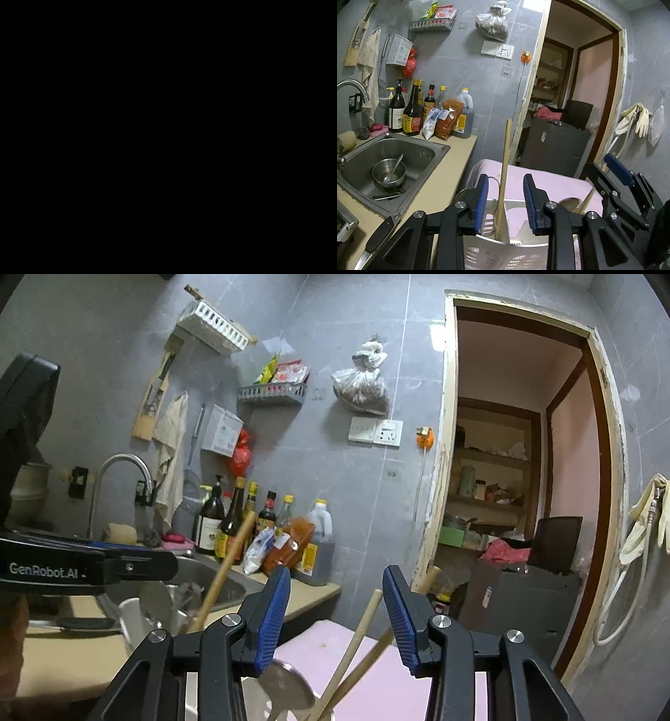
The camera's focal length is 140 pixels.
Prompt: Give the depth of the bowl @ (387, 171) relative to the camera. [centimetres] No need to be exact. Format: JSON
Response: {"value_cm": 45}

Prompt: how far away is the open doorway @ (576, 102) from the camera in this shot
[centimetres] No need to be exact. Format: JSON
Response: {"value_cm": 147}

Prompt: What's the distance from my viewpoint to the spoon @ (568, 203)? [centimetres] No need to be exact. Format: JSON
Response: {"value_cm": 17}

